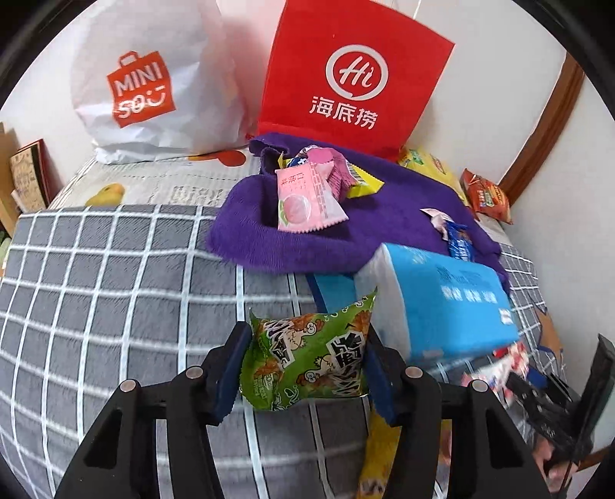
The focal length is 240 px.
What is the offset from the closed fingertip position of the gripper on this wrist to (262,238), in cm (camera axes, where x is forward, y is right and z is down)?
(3.7, -2.9, -5.5)

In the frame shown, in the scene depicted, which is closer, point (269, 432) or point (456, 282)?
point (269, 432)

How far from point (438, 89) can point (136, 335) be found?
57.0cm

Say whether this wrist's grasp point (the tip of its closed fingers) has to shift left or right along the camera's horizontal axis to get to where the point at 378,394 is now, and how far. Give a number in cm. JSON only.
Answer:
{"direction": "right", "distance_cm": 2.8}

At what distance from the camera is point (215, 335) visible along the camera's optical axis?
0.148 m

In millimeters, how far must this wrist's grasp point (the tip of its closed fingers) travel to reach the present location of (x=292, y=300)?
50

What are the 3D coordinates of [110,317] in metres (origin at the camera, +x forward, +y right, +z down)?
(0.127, -0.141, 0.038)

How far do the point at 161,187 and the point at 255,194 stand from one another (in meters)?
0.128

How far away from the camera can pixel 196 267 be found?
17.2 cm

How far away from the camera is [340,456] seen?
11.5 centimetres

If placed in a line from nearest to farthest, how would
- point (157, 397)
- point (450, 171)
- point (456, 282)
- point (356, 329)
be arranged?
point (157, 397) → point (356, 329) → point (456, 282) → point (450, 171)

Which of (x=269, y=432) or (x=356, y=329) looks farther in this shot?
(x=269, y=432)

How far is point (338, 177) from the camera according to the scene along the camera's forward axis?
20.4 centimetres

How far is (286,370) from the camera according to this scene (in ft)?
0.304

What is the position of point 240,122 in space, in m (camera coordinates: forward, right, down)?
(0.283, -0.089, -0.204)

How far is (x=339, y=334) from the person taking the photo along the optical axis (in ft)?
0.304

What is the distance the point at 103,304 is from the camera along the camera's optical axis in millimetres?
130

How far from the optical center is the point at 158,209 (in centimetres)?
18.6

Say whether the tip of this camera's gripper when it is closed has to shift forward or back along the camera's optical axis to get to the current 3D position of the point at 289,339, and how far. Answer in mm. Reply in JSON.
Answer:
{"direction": "back", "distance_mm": 33}

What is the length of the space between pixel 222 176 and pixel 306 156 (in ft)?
0.345

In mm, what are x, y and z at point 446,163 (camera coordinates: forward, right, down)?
(451, 342, -244)

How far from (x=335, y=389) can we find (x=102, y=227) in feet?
0.753

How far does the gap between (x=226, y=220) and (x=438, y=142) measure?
0.488 m

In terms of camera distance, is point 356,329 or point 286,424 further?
point 286,424

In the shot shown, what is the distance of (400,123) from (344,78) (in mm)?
105

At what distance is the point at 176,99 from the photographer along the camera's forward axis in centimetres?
18.9

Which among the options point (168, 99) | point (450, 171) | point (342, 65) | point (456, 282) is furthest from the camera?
point (450, 171)
